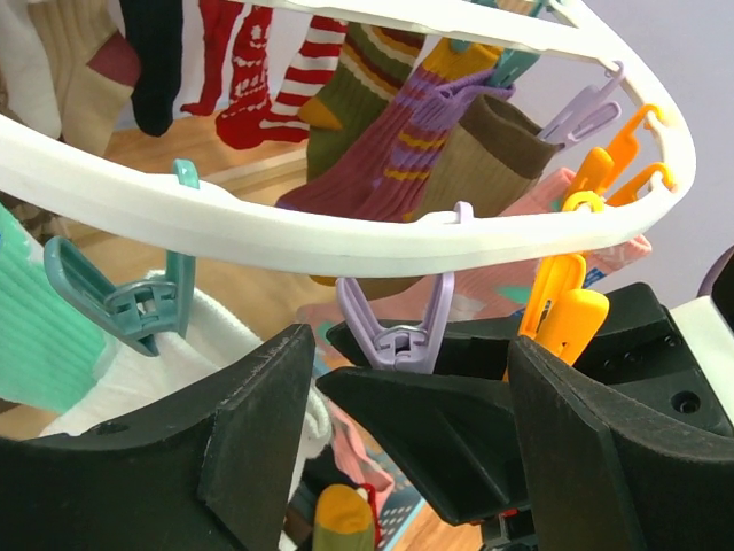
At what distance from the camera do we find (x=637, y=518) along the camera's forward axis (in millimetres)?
60

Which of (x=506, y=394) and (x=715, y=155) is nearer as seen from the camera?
(x=506, y=394)

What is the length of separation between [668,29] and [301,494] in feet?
2.093

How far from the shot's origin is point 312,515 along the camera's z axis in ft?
1.414

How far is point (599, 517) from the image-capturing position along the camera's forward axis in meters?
0.071

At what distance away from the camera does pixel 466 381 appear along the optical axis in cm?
16.2

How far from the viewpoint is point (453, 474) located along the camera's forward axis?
0.175 meters

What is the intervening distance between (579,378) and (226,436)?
7.1 cm

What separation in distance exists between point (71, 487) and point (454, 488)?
5.98 inches

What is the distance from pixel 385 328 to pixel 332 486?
13.15 inches

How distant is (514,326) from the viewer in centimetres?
18.6

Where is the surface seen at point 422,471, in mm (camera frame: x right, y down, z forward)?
(21, 71, 178)

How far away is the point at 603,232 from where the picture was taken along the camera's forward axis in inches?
6.10

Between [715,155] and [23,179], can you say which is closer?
[23,179]

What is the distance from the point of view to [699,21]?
20.43 inches

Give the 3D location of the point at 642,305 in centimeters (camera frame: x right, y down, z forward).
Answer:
(10.5, 1.2, 17.8)

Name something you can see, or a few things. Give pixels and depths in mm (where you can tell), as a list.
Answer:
- teal clothespin [127, 303]
- purple clothespin [413, 357]: 169 mm

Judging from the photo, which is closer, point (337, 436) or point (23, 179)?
point (23, 179)
